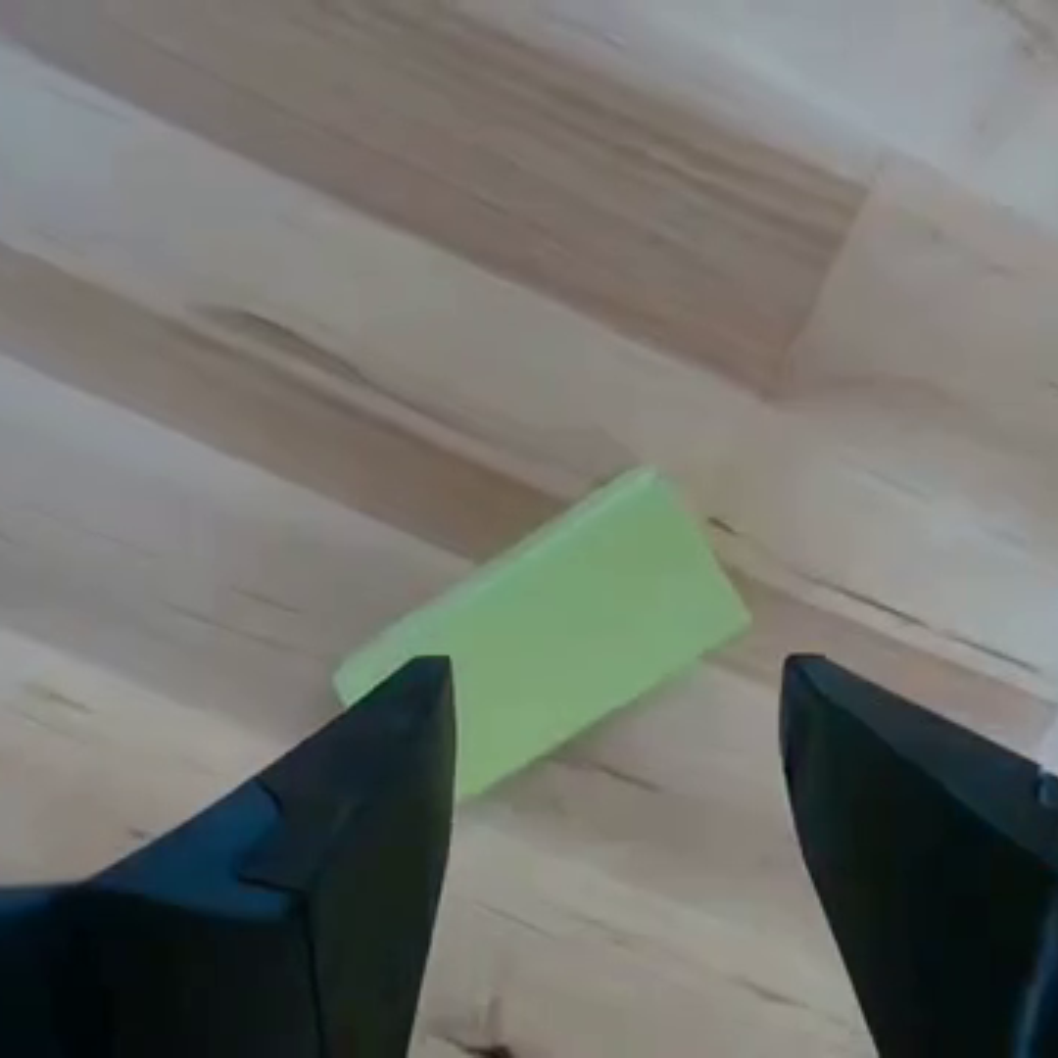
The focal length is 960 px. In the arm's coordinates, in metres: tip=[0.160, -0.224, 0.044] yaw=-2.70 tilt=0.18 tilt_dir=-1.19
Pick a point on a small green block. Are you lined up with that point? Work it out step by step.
Small green block: at (551, 636)
Going straight down, the gripper lands at: (603, 604)
Gap right in the image ≈ -0.008 m
Gap up in the image ≈ -0.005 m
Image right, in the arm's axes = (cos(yaw), sin(yaw)) = (cos(-2.70), sin(-2.70)) = (-0.904, -0.427)
Image up, in the arm's axes = (-sin(yaw), cos(yaw)) = (0.427, -0.904)
Move = gap right * image right + gap up * image up = -0.008 * (-0.904, -0.427) + (-0.005) * (0.427, -0.904) = (0.005, 0.008) m
New position = tip + move = (0.160, -0.224) + (0.005, 0.008) = (0.165, -0.216) m
Distance to move = sqrt(0.005^2 + 0.008^2) = 0.009 m
Lined up (within 0.02 m)? 0.009 < 0.02, so yes
